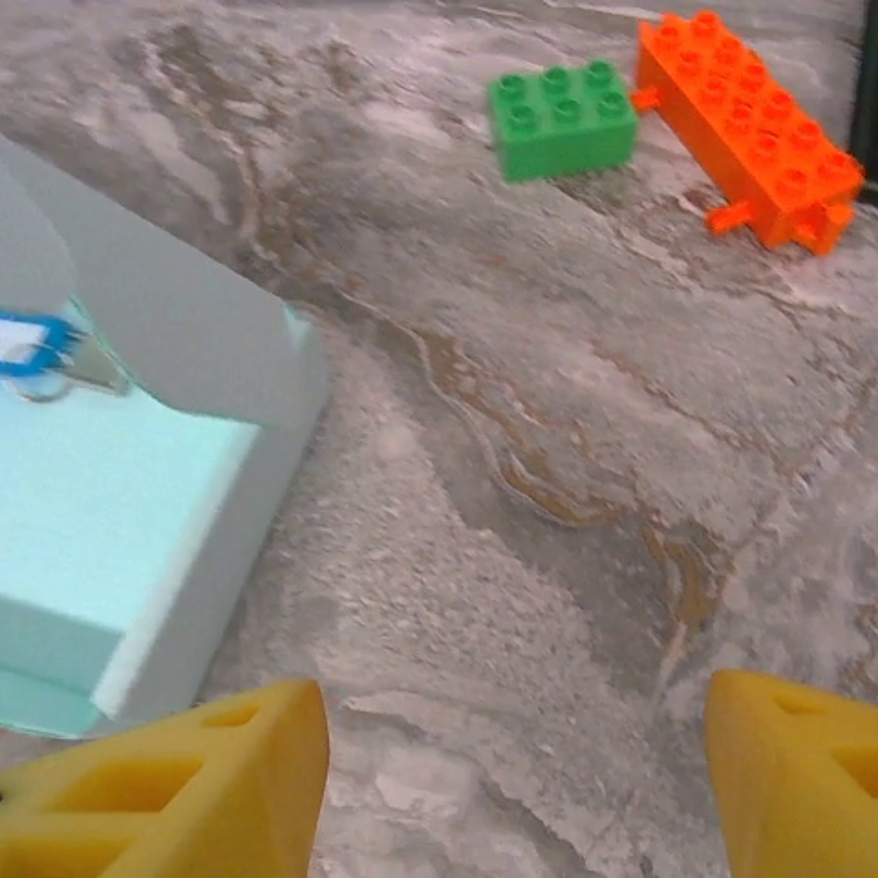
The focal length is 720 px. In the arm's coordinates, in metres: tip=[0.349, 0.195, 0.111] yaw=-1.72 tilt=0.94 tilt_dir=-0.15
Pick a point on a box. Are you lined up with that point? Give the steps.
Box: at (88, 531)
Where the gripper would land if it went straight down: (519, 765)
Error right in the picture ≈ -0.119 m
Error up in the picture ≈ 0.061 m
Picture right, in the arm's axes = (cos(yaw), sin(yaw)) = (cos(-1.72), sin(-1.72)) = (-0.149, -0.989)
Picture up, in the arm's axes = (-sin(yaw), cos(yaw)) = (0.989, -0.149)
Move = error right * picture right + error up * picture up = -0.119 * (-0.149, -0.989) + 0.061 * (0.989, -0.149) = (0.078, 0.109) m
Target = tip + move = (0.349, 0.195) + (0.078, 0.109) = (0.427, 0.304) m
Distance to move = sqrt(0.078^2 + 0.109^2) = 0.134 m
Lined up (within 0.02 m)? 0.134 >= 0.02, so no
